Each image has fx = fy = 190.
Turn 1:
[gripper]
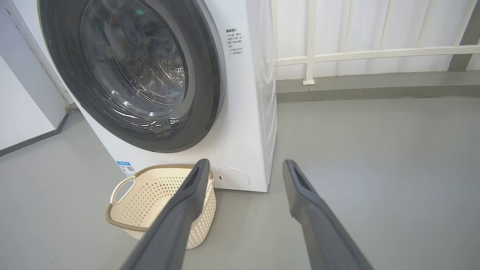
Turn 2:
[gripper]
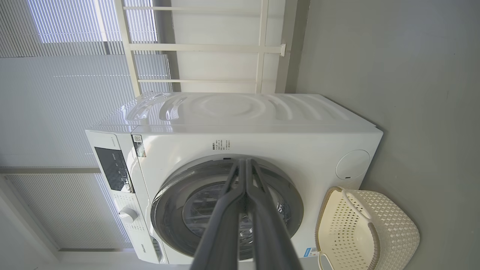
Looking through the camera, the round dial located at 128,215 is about 56.0 cm away.
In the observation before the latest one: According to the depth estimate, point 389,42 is 91.9 cm from the camera.
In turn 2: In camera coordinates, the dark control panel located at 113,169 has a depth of 49.7 cm.
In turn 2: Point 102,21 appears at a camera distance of 104.9 cm.
